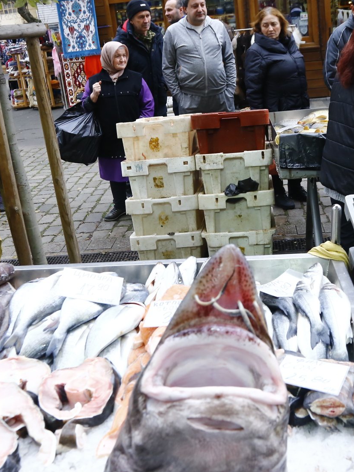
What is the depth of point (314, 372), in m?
1.921
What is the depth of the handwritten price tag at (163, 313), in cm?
234.0
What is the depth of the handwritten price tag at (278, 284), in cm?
251.8
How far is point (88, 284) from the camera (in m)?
2.623
